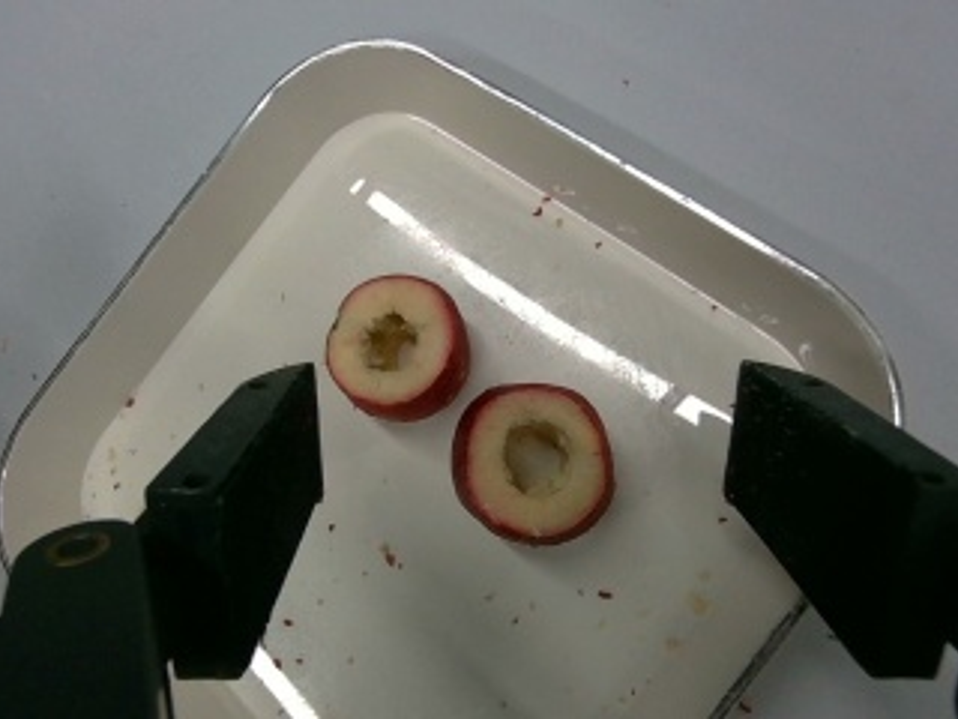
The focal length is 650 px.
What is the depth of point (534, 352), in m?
0.139
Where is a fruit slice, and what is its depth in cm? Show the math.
Position in the image: (534, 483)
Edge pixels: (453, 464), (612, 464)
Span in the image = 612 - 453 = 159 px
Real span: about 2.8 cm
Distance from the camera = focal length * real span / span in the image = 650 * 2.8 / 159 = 11.4 cm
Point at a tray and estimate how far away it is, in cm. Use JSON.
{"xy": [390, 172], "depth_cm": 15.8}
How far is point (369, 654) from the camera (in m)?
0.136
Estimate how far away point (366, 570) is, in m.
0.139
